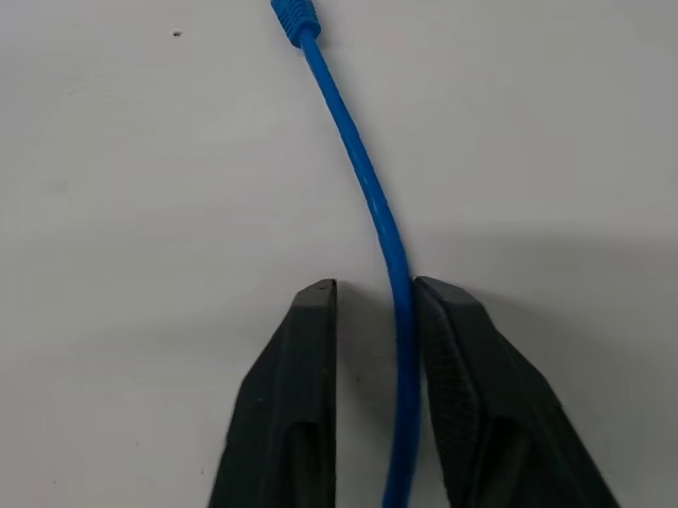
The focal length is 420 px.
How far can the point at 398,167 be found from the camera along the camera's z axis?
0.370 ft

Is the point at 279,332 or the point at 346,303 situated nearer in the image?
the point at 279,332

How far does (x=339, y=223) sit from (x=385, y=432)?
0.053 m

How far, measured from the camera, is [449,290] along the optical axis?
0.273 feet

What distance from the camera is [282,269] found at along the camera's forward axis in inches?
4.34

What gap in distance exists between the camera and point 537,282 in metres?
0.102

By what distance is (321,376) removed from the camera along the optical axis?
65mm

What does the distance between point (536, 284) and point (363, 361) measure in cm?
4.7

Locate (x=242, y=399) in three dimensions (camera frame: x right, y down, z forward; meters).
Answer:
(-0.015, 0.023, 0.066)

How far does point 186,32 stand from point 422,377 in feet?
0.446

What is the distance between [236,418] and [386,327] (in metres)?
0.048

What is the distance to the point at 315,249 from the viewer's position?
0.110m

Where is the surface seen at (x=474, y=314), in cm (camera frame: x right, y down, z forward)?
(2.5, 1.1, 7.4)

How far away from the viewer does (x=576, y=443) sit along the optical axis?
60 mm

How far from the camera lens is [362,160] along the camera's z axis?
0.350 feet

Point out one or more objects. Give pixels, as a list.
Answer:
- blue cable (366, 180)
